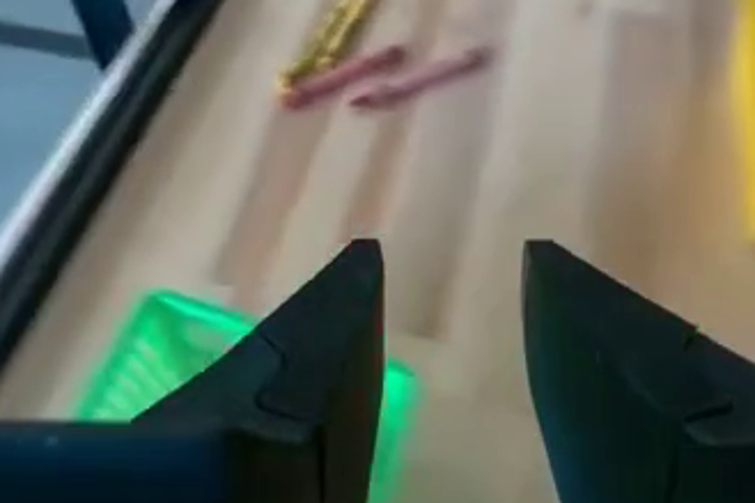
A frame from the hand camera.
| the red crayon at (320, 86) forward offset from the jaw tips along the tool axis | 31.4 cm. |
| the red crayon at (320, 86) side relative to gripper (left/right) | Left. |
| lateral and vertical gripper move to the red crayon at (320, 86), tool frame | 5.3 cm to the left, 5.6 cm down. |
